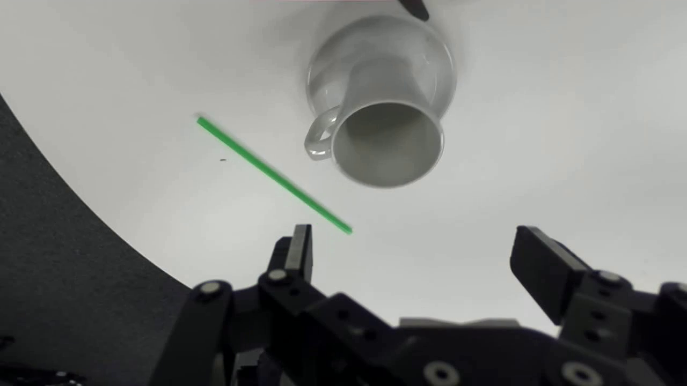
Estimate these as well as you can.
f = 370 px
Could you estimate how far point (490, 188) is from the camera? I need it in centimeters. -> 46.7 centimeters
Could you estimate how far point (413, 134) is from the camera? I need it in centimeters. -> 33.2 centimeters
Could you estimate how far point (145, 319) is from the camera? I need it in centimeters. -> 216.6 centimeters
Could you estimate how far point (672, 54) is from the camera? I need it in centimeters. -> 34.7 centimeters
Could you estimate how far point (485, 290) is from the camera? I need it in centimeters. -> 62.0 centimeters
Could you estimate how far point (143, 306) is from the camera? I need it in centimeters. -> 206.7 centimeters
